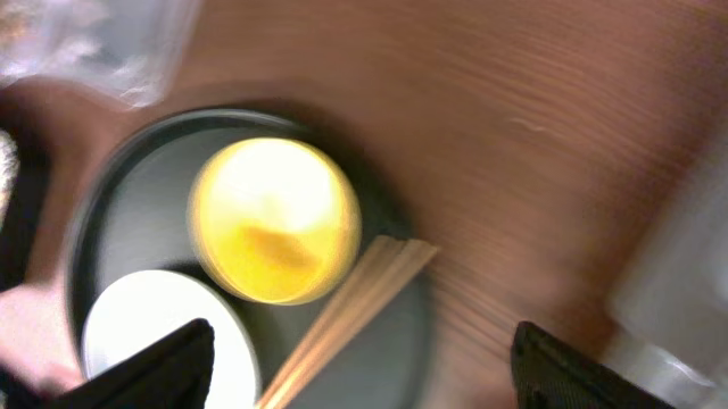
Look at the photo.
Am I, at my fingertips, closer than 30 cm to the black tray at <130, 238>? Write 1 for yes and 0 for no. 0
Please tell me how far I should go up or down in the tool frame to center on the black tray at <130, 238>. down 11.3 cm
